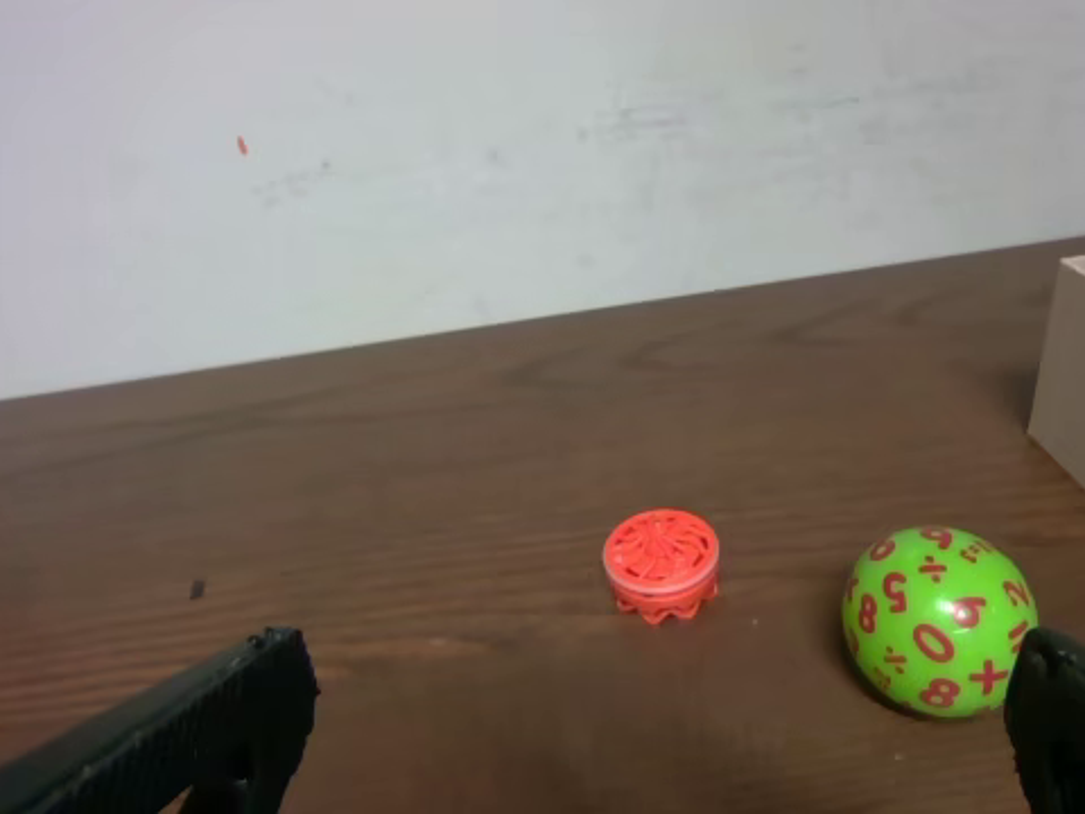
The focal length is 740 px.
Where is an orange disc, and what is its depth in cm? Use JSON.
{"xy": [658, 552], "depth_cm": 32.1}
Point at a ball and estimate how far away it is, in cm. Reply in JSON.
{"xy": [941, 611], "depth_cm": 23.4}
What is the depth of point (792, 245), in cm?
60.0
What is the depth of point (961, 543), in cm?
25.1
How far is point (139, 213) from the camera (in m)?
0.53
